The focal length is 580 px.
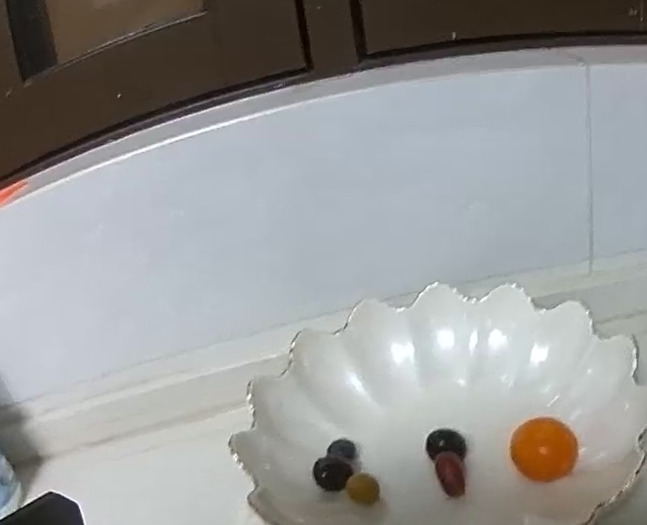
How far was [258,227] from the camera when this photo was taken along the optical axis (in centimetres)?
48.0

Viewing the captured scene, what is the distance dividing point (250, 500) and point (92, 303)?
0.27 metres

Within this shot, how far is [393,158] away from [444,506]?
267 millimetres

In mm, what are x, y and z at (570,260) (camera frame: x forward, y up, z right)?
(497, 6, 222)

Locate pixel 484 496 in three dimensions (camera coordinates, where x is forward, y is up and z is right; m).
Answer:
(0.349, -0.154, 0.103)

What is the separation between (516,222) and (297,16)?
264mm

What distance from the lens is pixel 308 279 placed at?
1.639 ft

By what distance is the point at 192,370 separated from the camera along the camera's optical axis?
52.3cm

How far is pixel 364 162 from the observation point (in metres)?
0.46

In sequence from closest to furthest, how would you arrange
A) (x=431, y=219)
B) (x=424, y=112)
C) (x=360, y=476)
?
(x=360, y=476)
(x=424, y=112)
(x=431, y=219)

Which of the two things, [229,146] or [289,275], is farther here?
[289,275]

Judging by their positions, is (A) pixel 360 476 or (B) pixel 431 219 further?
(B) pixel 431 219

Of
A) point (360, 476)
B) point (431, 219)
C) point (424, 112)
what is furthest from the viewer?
point (431, 219)

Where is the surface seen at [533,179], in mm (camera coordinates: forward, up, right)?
(465, 74, 172)

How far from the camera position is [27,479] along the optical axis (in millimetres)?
521

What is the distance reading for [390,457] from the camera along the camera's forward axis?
0.41 meters

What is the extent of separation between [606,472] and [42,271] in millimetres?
480

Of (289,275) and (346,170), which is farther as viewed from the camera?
(289,275)

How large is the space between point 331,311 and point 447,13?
0.922 ft

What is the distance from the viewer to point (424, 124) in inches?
17.62

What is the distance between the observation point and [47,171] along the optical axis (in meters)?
0.50

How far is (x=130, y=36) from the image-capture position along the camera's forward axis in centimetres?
47.9

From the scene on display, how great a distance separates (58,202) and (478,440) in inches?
15.54
